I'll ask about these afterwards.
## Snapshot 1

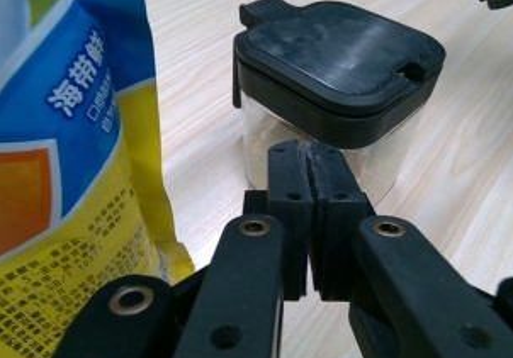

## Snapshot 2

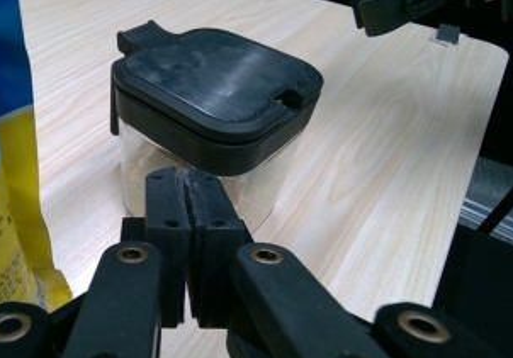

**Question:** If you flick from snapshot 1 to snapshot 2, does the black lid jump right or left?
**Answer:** Left.

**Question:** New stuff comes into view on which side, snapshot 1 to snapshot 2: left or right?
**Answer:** Right.

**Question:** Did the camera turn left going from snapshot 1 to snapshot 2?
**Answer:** No.

